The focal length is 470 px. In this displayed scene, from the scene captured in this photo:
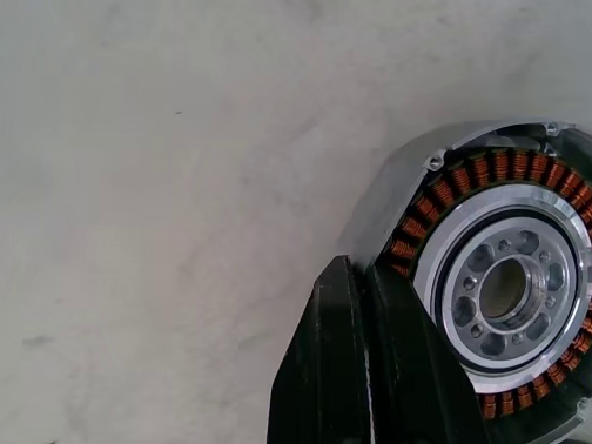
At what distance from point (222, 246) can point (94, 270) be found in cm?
3.6

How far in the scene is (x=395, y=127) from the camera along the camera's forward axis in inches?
5.52

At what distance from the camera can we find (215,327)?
0.140 metres

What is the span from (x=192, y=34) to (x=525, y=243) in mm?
110

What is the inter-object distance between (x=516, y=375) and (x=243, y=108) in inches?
4.18

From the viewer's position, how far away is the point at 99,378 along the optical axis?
0.450 feet

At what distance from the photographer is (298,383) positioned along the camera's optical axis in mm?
69

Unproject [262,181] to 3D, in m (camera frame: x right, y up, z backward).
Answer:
(-0.010, 0.012, -0.137)

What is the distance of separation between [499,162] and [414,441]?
0.084 meters

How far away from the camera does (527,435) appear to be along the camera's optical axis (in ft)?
0.411

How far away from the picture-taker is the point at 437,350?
0.071 m

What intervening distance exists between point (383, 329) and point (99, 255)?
0.091m

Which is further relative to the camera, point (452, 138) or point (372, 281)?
point (452, 138)

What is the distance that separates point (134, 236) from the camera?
133 millimetres

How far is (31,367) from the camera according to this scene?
0.437 feet

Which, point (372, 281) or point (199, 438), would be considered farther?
point (199, 438)

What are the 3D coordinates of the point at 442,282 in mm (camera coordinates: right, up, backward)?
(37, -15, -118)

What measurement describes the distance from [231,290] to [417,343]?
78mm

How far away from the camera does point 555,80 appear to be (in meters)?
0.150

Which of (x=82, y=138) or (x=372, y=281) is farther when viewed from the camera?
(x=82, y=138)

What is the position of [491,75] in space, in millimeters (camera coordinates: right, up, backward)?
(63, 47, -146)
